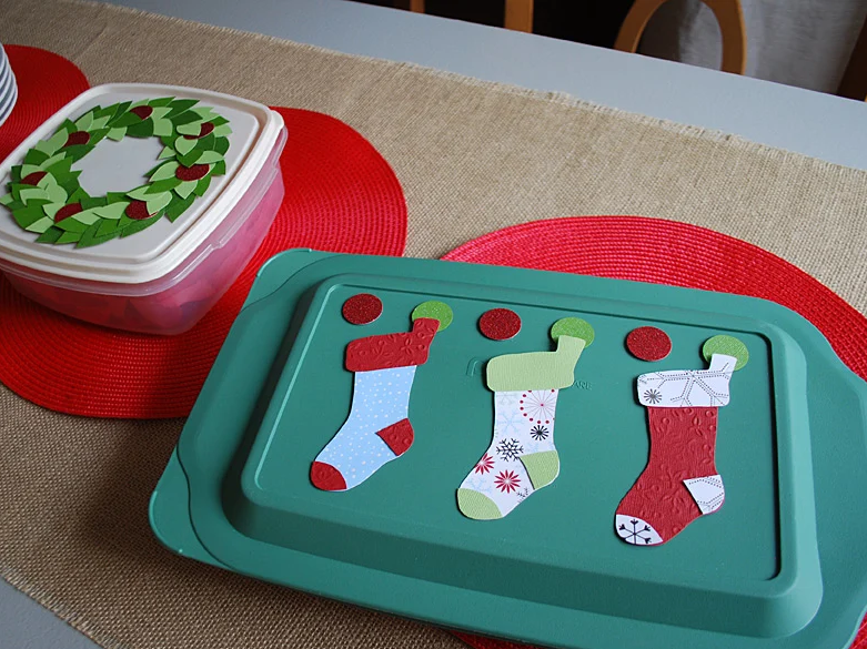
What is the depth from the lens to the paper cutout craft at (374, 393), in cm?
55.5
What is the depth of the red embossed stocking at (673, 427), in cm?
51.3
